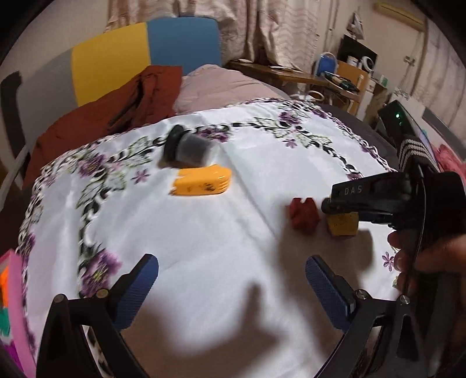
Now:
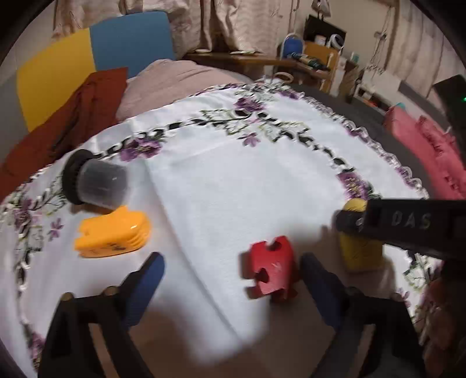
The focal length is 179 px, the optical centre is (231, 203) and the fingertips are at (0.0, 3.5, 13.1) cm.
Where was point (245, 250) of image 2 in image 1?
[288, 204]
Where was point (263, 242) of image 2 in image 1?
[299, 198]
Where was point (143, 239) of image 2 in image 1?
[227, 186]
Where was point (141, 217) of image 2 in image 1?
[230, 172]
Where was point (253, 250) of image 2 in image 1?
[294, 200]
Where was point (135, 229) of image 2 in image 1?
[225, 177]
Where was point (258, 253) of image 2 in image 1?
[296, 203]
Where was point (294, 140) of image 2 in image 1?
[320, 148]
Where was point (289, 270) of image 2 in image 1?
[313, 214]
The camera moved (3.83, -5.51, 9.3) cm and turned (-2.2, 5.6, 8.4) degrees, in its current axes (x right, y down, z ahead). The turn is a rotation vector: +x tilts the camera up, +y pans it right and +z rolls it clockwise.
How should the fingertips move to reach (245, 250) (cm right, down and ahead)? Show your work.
Same point in image 1: (288, 204)
Lens distortion: small
Without the rotation = (288, 204) rotated by (2.2, -5.6, -8.4) degrees = (268, 190)
Disparity in y = 190 - 250 = -60 px
Pixels from centre = 190 - 203 = -13 px
Depth = (focal length * move down - pixels from centre * move ahead) / disparity = (179 * (-5.51) - (-13) * 9.3) / (-60) = (-986.29 - (-120.9)) / (-60) = -865.39 / (-60) = 14.4 cm
Right of the camera = (x - centre x) * depth / focal length = (245 - 231) * 14.4 / 179 = 1.1 cm
Down from the camera = (y - centre y) * depth / focal length = (250 - 203) * 14.4 / 179 = 3.8 cm
Offset = (right, down, depth) - fingertips = (1.1, 3.8, 14.4) - (0.0, 3.5, 13.1) = (1.1, 0.3, 1.3) cm
Would the fingertips close on that exact spot? maybe
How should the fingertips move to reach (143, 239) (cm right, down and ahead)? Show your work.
Same point in image 1: (227, 186)
Lens distortion: too large to triangulate
Estimated depth ≈ 12.7 cm
Right of the camera ≈ -6.9 cm
Down from the camera ≈ 2.8 cm
Offset = (right, down, depth) - fingertips = (-6.9, 2.8, 12.7) - (0.0, 3.5, 13.1) = (-6.9, -0.7, -0.4) cm
Would the fingertips close on that exact spot? no
